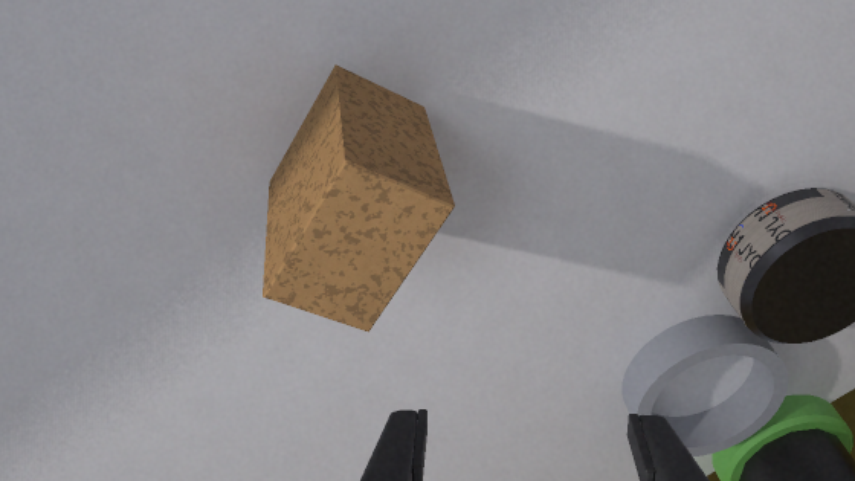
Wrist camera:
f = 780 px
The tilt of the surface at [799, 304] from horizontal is 0°.
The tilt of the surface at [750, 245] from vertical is 0°.
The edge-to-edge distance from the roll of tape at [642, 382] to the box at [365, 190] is 7.7 in.
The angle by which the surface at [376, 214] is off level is 0°.
